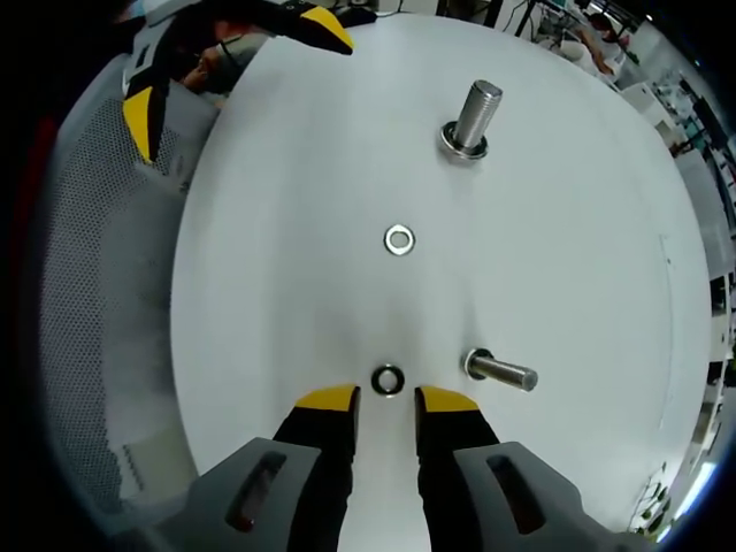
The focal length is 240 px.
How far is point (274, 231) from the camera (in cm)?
14.8
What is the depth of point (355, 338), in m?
0.136
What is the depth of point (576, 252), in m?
0.147
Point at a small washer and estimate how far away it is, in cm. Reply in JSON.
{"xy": [386, 391], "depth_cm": 13.0}
